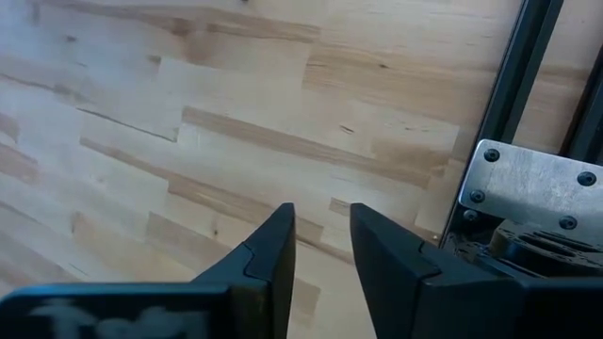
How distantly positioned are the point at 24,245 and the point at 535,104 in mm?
651

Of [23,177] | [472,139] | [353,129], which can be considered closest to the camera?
[472,139]

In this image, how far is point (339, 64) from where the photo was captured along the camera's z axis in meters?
0.271

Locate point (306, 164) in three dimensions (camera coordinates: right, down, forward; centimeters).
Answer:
(0.6, -0.4, 28.9)

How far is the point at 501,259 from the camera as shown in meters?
0.110

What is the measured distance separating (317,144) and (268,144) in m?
0.051

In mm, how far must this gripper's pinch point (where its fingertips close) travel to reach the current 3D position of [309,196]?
181

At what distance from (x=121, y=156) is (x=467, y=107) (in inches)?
14.84

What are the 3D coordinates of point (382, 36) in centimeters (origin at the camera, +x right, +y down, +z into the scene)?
(7.0, -11.2, 25.7)

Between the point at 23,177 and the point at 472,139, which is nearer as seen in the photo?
the point at 472,139

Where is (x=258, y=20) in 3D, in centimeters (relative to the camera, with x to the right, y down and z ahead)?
(-4.0, -14.4, 29.7)

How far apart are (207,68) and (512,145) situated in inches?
11.08

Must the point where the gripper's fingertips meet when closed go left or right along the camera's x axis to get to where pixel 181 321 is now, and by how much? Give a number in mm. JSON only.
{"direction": "left", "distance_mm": 24}

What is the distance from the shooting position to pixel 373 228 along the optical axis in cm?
8.5

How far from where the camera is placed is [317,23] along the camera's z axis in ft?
0.907

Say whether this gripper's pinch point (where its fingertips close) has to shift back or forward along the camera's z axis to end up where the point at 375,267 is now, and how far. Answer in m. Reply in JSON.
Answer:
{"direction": "back", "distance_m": 0.025}

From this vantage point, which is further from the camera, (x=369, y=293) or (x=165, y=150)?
(x=165, y=150)

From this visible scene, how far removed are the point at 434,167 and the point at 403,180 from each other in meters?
0.027

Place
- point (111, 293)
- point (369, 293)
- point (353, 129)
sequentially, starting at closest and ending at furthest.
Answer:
point (111, 293), point (369, 293), point (353, 129)

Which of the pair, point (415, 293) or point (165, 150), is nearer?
point (415, 293)

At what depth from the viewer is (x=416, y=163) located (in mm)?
254

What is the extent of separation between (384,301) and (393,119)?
0.669 feet

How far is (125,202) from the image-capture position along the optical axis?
37.5cm

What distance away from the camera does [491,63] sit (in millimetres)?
230

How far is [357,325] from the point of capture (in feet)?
0.924

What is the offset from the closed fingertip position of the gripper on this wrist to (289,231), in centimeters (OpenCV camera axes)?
(-1.3, -0.2, -2.7)

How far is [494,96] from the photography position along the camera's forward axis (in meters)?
0.217
